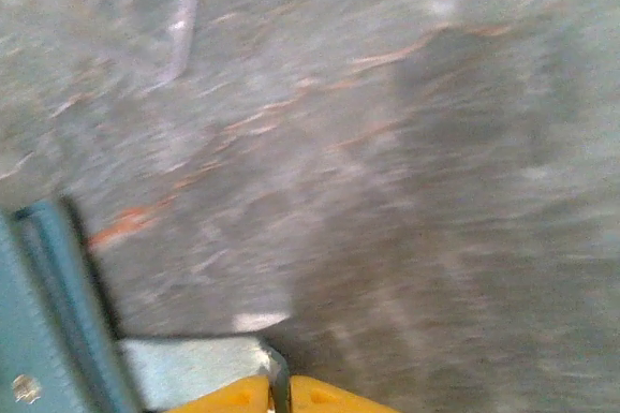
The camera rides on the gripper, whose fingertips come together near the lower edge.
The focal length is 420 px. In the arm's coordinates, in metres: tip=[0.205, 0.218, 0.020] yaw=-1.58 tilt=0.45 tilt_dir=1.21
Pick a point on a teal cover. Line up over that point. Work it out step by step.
Teal cover: at (15, 300)
Spot straight below the gripper: (294, 377)
Offset right in the picture ≈ -0.075 m
Offset up in the picture ≈ 0.012 m
Picture right, in the arm's axes = (cos(yaw), sin(yaw)) = (cos(-1.58), sin(-1.58)) = (-0.009, -1.000)
Picture up, in the arm's axes = (-sin(yaw), cos(yaw)) = (1.000, -0.009)
Move = offset right × picture right + offset up × picture up = -0.075 × (-0.009, -1.000) + 0.012 × (1.000, -0.009) = (0.013, 0.075) m
Goal = tip + move = (0.205, 0.218) + (0.013, 0.075) = (0.218, 0.293) m
Length of the move = √(0.013² + 0.075²) = 0.076 m
Lined up already (within 0.02 m)? 0.076 ≥ 0.02, so no
